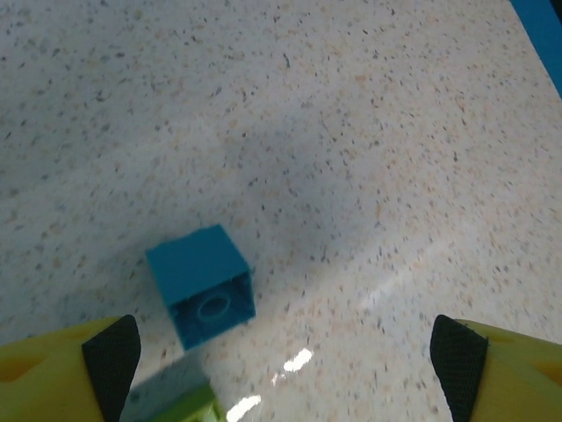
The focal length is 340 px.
Taking depth into account, the spot at pixel <298, 156> and the spot at pixel <178, 396> are 120 millimetres apart.
The distance from the camera to the speckled table at pixel <369, 132> is 191 millimetres.
Along the camera's viewing axis, the smooth blue cube-shaped lego at pixel <202, 286> is 118 millimetres out.
